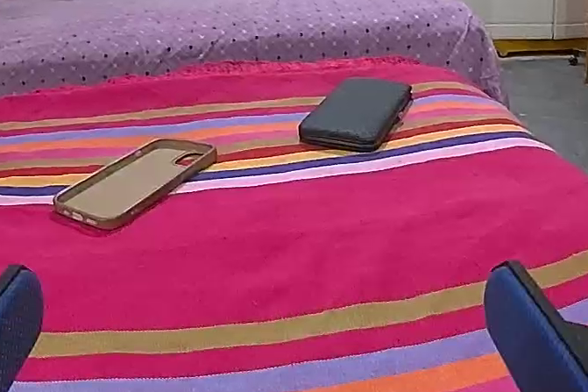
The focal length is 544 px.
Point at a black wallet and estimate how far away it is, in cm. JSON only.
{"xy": [355, 111], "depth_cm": 52.9}
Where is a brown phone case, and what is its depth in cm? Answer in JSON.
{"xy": [134, 181], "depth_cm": 45.5}
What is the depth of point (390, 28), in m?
1.223
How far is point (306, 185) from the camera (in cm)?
42.8
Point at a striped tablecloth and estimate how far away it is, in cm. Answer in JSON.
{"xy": [224, 287], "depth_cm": 31.1}
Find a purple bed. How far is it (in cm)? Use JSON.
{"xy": [130, 33], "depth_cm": 125.1}
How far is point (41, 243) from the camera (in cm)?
36.5
